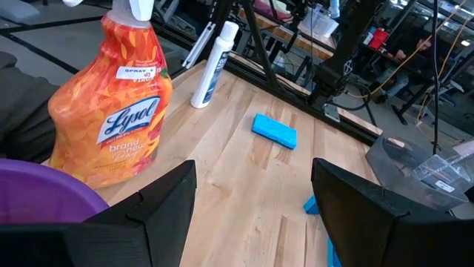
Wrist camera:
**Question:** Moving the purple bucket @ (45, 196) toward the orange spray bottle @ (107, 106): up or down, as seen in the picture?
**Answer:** up

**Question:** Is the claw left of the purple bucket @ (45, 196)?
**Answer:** no

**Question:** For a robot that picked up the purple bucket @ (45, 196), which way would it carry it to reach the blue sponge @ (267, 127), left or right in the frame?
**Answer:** right

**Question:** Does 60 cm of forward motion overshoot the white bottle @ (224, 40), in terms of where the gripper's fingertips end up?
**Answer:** yes

